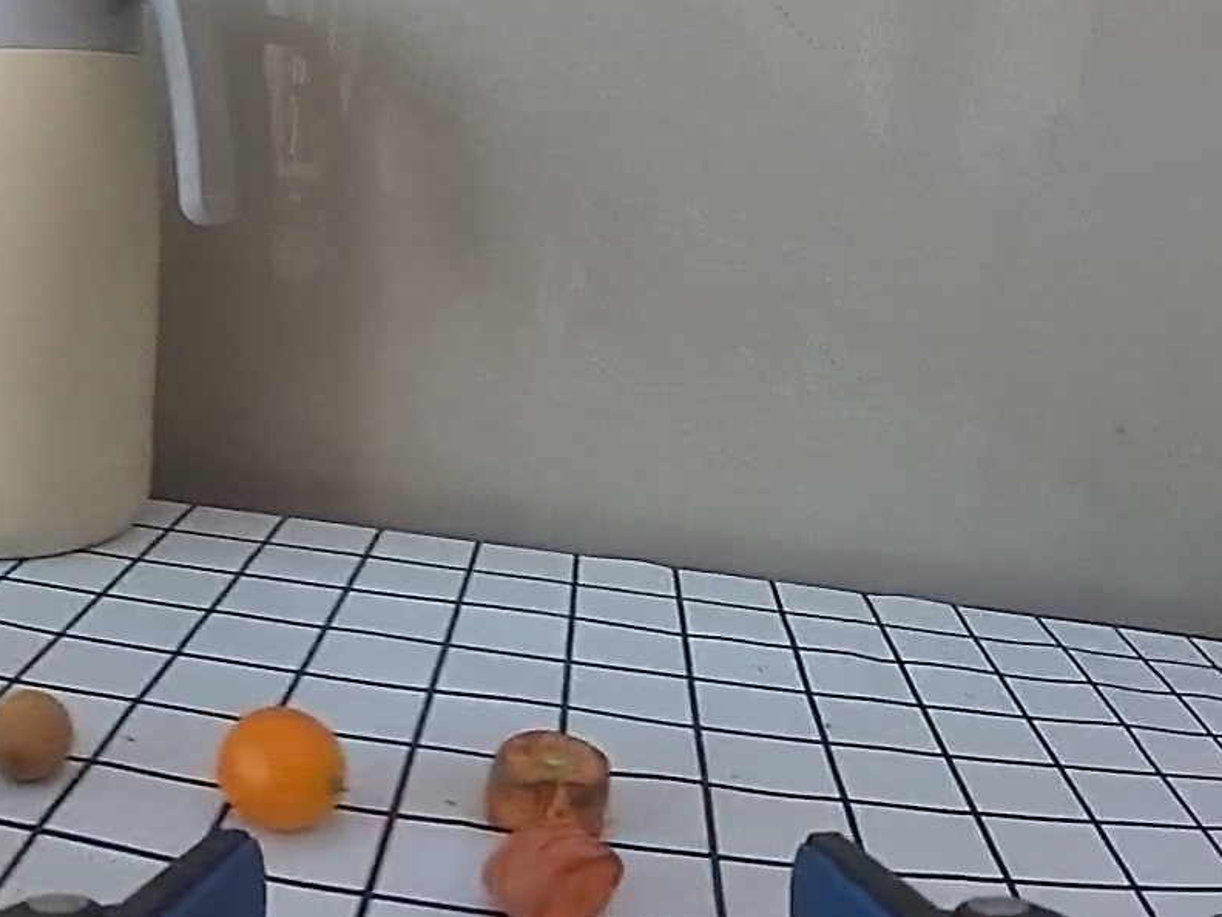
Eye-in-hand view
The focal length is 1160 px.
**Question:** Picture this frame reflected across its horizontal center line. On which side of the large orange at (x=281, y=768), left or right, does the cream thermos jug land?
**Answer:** left

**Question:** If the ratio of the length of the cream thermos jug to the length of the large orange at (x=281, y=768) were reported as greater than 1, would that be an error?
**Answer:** no

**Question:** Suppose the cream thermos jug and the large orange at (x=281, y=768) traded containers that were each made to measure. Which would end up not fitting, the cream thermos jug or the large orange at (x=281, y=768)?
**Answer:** the cream thermos jug

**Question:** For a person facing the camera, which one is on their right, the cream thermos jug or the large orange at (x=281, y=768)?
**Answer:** the cream thermos jug

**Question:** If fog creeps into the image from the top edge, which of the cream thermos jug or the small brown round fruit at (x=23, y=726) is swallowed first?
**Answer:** the cream thermos jug

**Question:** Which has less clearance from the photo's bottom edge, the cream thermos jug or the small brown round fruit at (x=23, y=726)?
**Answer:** the small brown round fruit

